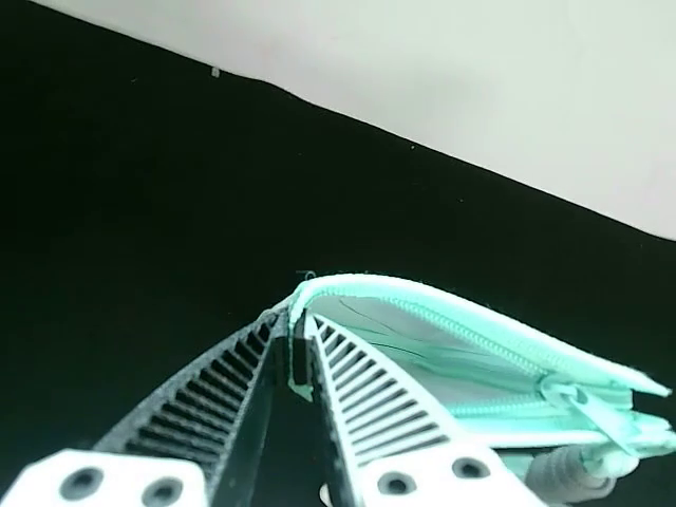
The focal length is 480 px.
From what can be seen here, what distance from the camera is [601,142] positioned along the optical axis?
373 mm

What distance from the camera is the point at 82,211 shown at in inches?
12.54

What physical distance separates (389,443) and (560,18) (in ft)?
0.999

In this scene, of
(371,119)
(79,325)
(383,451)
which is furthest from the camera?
(371,119)

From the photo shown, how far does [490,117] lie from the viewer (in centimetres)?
38.0

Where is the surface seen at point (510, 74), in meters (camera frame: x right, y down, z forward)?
(0.123, -0.127, 0.341)

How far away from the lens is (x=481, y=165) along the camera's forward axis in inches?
16.62

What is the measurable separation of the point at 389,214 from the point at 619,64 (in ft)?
0.599

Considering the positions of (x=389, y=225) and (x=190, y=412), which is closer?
(x=190, y=412)

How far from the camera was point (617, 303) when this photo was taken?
0.394 meters

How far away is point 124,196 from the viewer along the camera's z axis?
0.329 metres

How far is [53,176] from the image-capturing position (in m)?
0.323

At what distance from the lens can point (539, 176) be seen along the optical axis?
1.379 ft

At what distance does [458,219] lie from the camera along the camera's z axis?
38.9 centimetres

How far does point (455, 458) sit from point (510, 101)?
33.8 cm

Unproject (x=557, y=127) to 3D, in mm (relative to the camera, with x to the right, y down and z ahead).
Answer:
(171, -98, 372)

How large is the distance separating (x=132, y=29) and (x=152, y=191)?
0.506 feet

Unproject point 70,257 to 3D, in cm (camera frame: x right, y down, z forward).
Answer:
(-17.0, 0.2, 30.6)

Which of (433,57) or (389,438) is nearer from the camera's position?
(389,438)

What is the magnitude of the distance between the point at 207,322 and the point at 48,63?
0.760 ft

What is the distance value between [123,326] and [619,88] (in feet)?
1.197

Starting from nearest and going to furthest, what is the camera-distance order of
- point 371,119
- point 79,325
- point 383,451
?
1. point 383,451
2. point 79,325
3. point 371,119

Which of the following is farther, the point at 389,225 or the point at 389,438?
the point at 389,225
